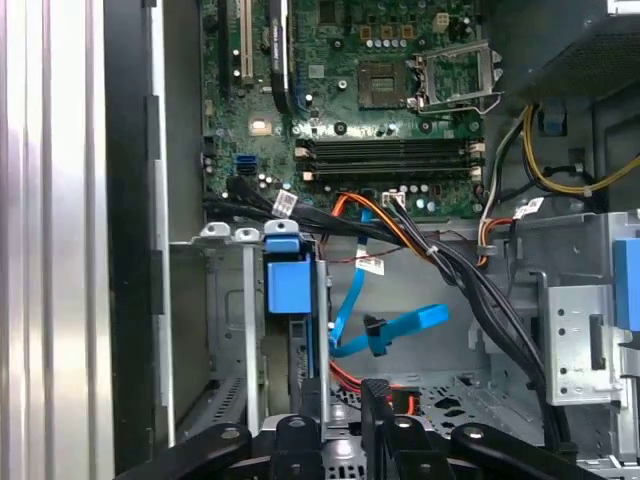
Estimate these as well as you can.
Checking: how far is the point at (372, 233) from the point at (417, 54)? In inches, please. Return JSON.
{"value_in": 6.8}

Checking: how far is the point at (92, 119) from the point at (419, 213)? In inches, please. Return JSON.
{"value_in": 12.3}

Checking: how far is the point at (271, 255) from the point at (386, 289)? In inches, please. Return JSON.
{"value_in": 7.2}

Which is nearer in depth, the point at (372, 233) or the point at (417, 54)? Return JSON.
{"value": "point at (372, 233)"}

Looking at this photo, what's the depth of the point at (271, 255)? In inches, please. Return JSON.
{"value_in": 8.2}

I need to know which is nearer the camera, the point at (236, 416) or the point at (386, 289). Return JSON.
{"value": "point at (236, 416)"}

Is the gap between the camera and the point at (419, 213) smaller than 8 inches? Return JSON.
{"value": false}

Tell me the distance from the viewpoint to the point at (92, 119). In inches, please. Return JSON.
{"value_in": 14.4}

